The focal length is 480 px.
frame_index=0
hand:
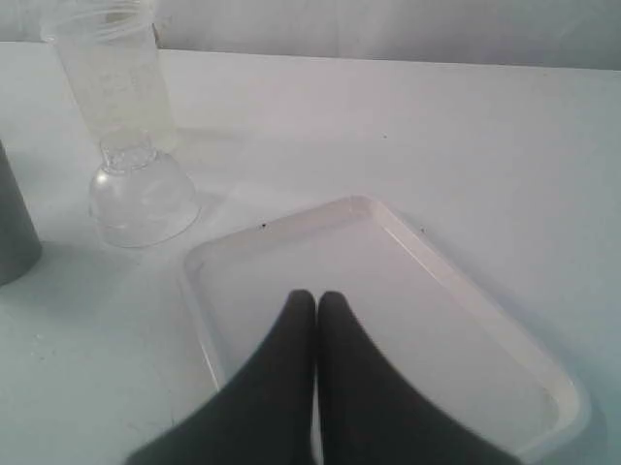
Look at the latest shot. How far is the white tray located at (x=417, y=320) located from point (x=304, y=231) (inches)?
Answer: 5.0
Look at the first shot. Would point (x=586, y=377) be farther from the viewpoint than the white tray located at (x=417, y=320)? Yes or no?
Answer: No
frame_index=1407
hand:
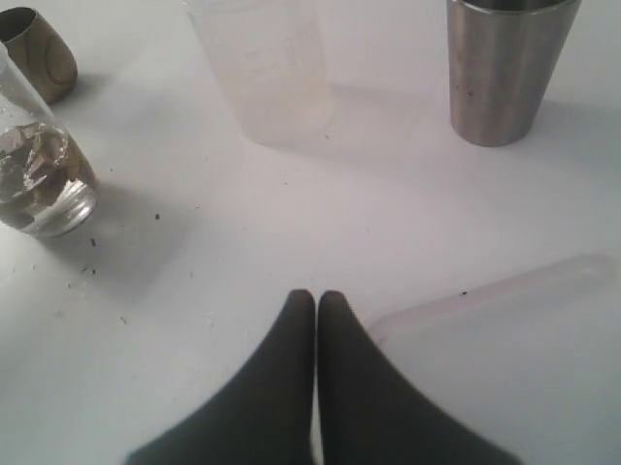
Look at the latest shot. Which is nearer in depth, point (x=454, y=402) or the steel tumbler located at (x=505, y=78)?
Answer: point (x=454, y=402)
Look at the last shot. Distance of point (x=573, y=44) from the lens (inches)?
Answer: 16.7
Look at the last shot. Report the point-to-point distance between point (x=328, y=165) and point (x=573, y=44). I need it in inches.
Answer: 9.6
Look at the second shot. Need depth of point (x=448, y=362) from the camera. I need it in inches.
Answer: 10.9
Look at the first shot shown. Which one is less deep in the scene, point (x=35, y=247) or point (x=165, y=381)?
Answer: point (x=165, y=381)
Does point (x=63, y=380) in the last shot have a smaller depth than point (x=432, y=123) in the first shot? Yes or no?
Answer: Yes
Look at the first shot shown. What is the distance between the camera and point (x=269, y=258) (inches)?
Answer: 14.9
